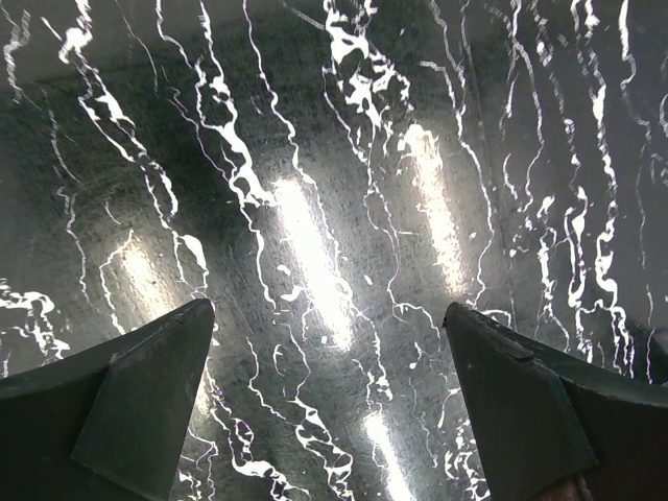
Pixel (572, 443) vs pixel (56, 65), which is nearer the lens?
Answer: Pixel (572, 443)
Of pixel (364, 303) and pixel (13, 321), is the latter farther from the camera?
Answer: Nope
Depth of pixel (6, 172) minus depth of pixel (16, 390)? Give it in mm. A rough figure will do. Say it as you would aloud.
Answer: One hundred sixty-nine millimetres
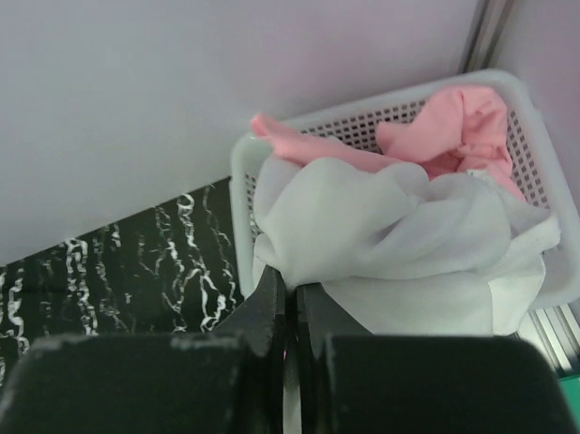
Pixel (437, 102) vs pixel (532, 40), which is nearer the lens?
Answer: Pixel (532, 40)
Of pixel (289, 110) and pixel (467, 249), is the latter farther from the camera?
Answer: Nope
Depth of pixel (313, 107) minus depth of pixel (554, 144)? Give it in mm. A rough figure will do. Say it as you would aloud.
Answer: Ninety-one millimetres
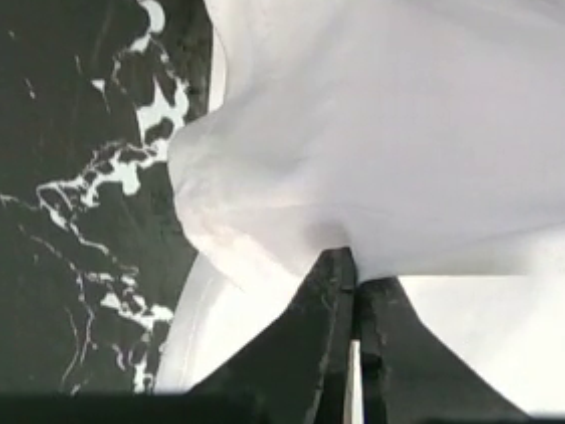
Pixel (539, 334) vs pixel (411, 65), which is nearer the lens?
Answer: Pixel (411, 65)
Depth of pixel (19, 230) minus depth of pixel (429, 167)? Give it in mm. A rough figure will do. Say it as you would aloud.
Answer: Fifty-seven millimetres
